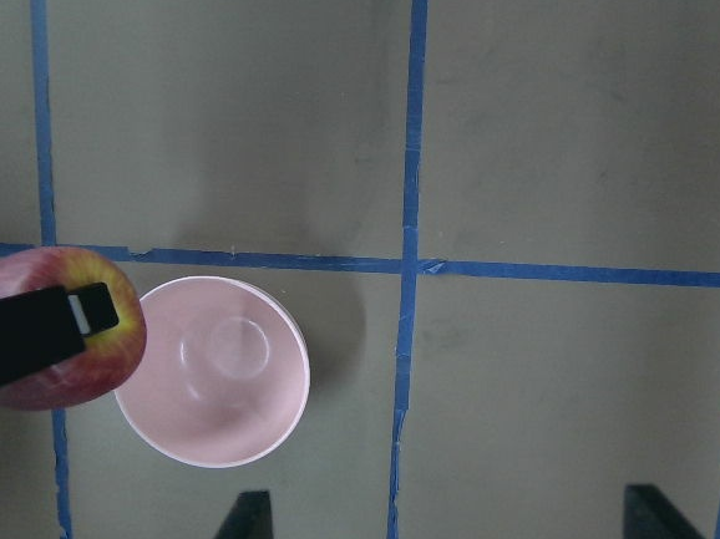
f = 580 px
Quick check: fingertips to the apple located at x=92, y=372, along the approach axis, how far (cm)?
9.7cm ahead.
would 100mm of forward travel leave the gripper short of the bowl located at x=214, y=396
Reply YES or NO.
YES
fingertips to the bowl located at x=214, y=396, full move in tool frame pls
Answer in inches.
Move 5.7in left, 1.6in down and 9.5in forward.
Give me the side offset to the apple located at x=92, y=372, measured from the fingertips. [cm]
About 15.1cm left, I think.
